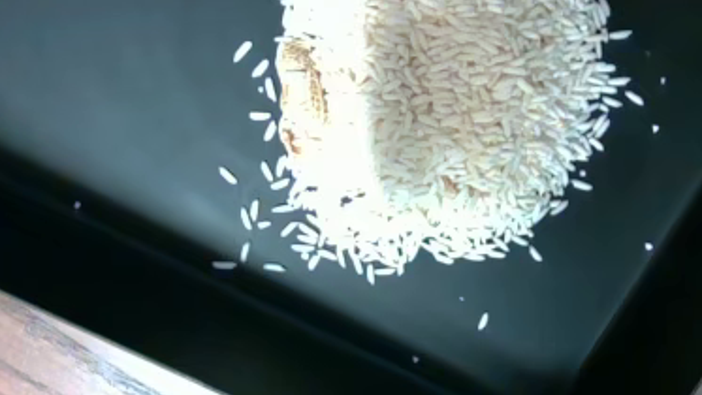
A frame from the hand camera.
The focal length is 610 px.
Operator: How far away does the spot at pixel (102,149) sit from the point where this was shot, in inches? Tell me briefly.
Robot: I'd say 7.5 inches.
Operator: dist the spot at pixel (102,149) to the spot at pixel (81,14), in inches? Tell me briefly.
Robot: My estimate is 1.5 inches.
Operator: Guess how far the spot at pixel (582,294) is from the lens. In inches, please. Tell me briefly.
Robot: Looks like 7.5 inches.
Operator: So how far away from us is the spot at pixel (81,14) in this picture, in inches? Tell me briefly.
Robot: It's 7.2 inches away.
